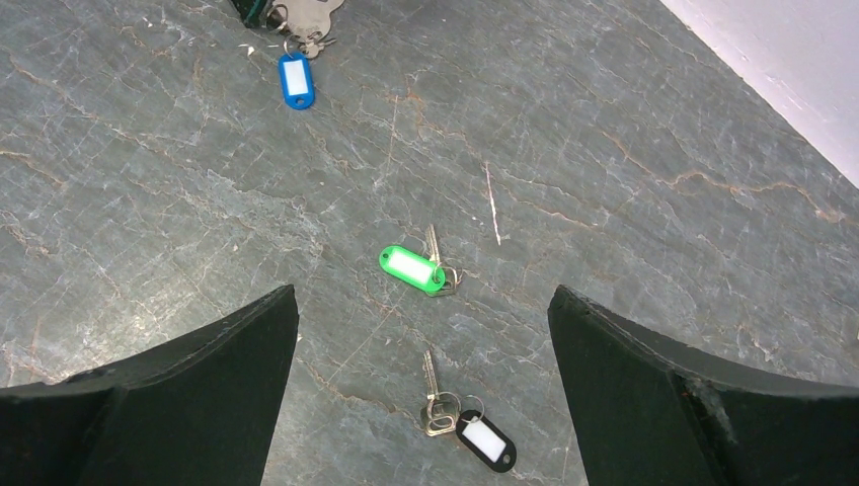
[request] in this photo, which way does the black-tagged key at (484, 439) have to slide to end up at the blue-tagged key at (296, 81): right or left?
[reply] left
[request] With respect to the blue-tagged key at (296, 81), what is the relative position of the green tag at (406, 265) along the camera's left/right, up/down and forward/back axes?
[reply] right by 8.3 cm, down by 13.6 cm, back by 2.2 cm
[request] Tell me whether the black-tagged key at (484, 439) needs to go down or up in the image to reach the blue-tagged key at (296, 81).
[reply] up
